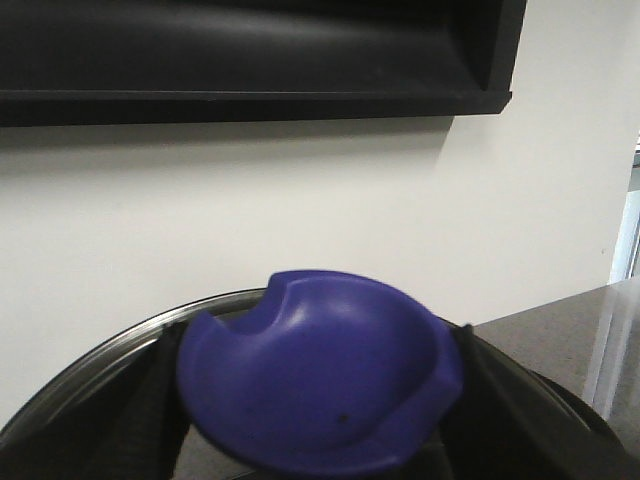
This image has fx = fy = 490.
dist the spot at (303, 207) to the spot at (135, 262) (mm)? 166mm
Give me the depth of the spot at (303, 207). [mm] 497mm
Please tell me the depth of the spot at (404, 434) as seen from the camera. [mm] 87mm
